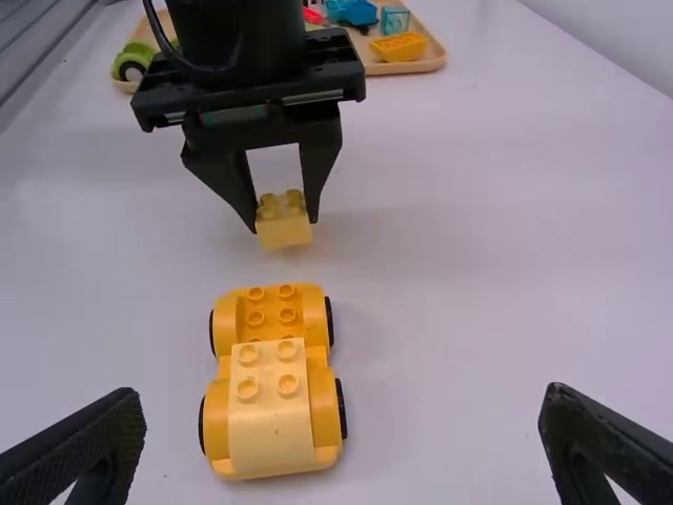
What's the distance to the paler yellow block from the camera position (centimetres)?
16.0 cm
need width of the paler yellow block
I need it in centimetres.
5.5 cm
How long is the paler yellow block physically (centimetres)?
9.2 cm
